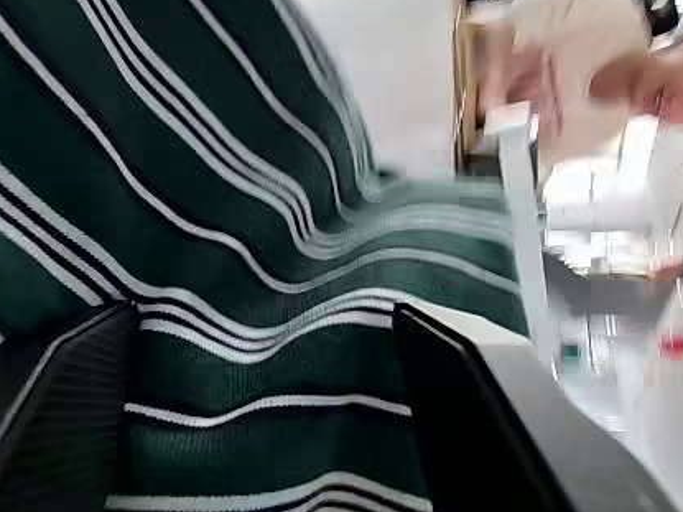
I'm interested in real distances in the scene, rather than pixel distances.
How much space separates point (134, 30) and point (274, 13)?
0.037 metres

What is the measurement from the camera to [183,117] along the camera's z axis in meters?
0.105

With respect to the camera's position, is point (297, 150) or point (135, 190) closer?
point (135, 190)

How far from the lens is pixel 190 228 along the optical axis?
0.105 metres

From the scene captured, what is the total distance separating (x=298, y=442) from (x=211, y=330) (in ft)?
0.099

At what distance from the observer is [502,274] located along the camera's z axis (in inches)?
5.96

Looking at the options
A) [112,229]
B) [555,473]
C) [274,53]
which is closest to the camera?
[555,473]

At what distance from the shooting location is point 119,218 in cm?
9.1

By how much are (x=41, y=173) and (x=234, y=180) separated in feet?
0.145

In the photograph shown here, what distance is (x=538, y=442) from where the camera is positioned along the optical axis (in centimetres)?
5.9

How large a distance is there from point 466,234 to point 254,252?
7.0 centimetres

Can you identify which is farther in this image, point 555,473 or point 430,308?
point 430,308

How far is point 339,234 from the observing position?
145 millimetres

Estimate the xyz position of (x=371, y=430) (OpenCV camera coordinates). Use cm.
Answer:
(0.6, 3.7, 10.5)

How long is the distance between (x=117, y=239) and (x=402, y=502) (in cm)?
7.6

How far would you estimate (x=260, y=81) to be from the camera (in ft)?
0.395

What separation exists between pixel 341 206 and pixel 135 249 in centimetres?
7.0

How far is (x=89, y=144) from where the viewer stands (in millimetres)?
86

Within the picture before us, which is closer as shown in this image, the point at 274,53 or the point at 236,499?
the point at 236,499

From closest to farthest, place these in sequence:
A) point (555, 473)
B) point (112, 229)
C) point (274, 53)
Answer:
point (555, 473) < point (112, 229) < point (274, 53)

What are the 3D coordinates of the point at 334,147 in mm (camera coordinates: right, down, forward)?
(-2, -30, 144)

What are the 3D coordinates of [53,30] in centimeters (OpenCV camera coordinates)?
(-4.8, -3.7, 8.0)

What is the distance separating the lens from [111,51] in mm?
91
